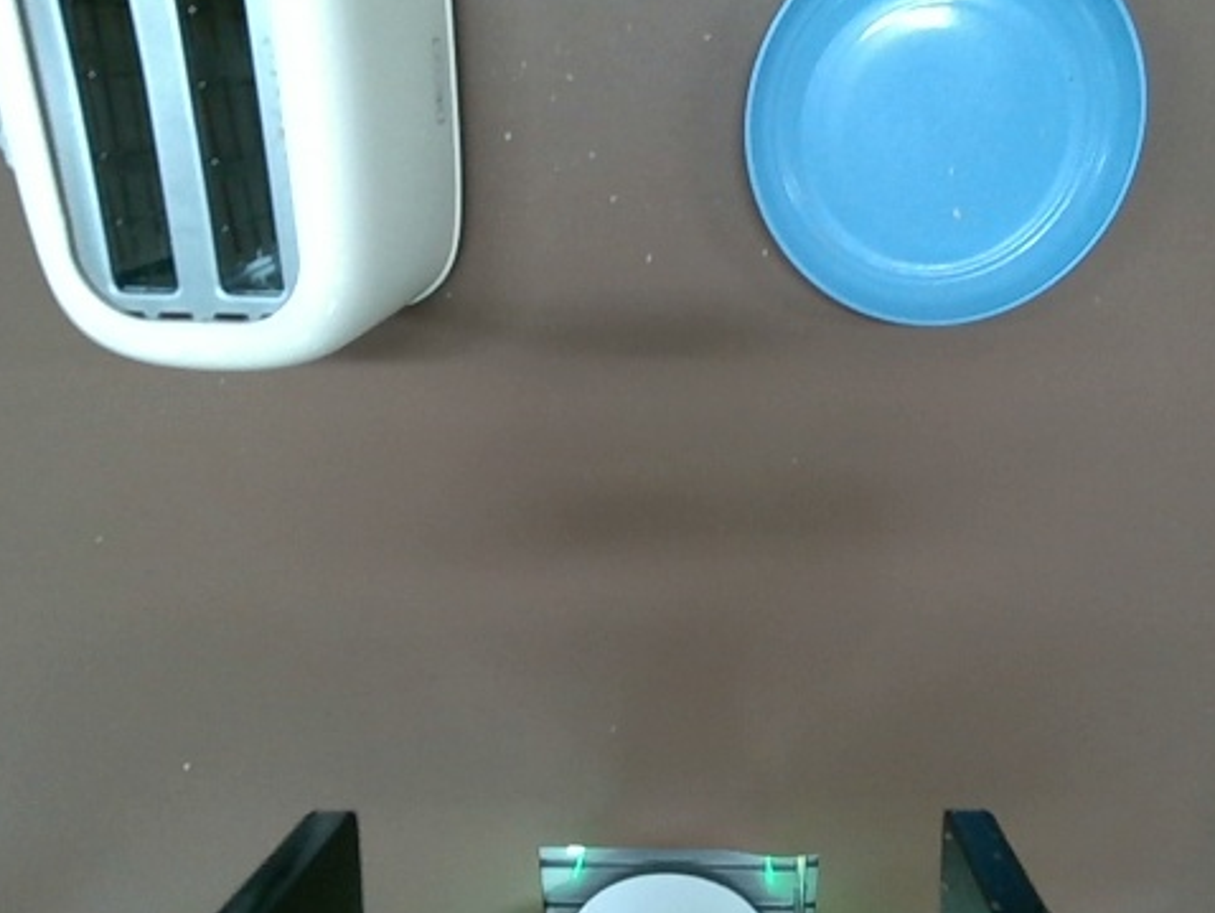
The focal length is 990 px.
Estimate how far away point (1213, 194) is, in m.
0.521
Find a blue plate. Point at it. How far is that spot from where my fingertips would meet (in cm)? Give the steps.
Where the fingertips would meet: pixel (656, 830), depth ≈ 16.4 cm
Blue plate: pixel (944, 128), depth ≈ 50.6 cm
Ahead = object depth - fingertip depth = 50.6 - 16.4 = 34.2 cm
Right of the fingertips ≈ 12.7 cm
Down from the fingertips ≈ -23.2 cm
Straight-line distance = sqrt(ahead^2 + right^2 + down^2) = sqrt(34.2^2 + 12.7^2 + (-23.2)^2) = 43.2 cm
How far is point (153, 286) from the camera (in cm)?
39.0
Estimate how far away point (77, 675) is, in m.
0.640
